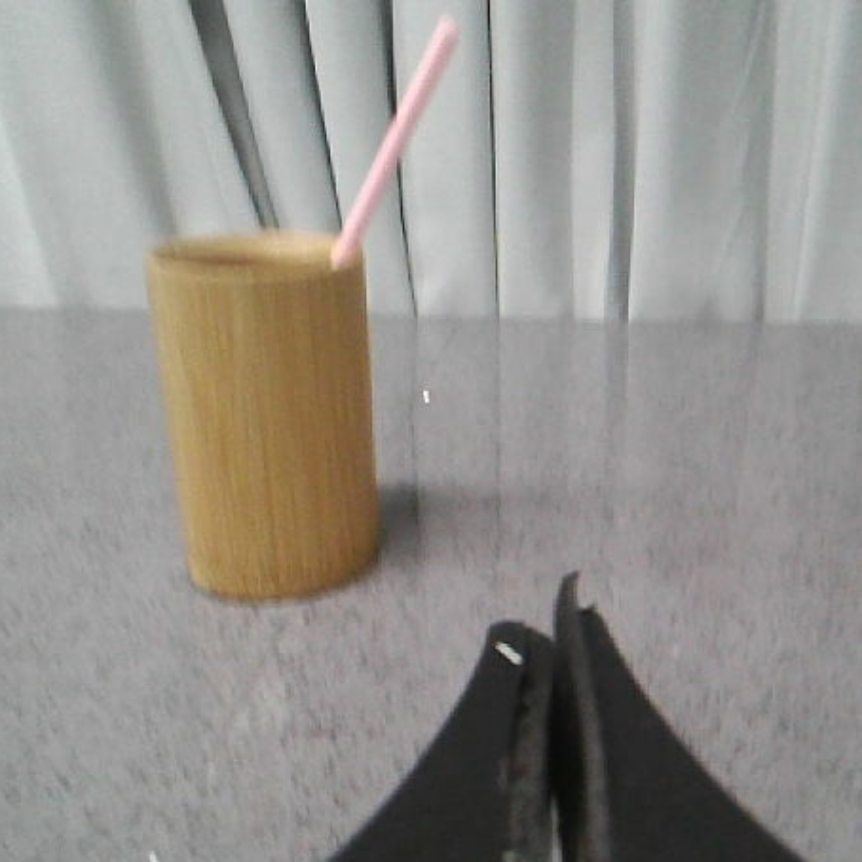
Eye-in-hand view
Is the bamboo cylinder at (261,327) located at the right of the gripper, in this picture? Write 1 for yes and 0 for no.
0
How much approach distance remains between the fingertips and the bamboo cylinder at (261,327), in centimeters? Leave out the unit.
23.2
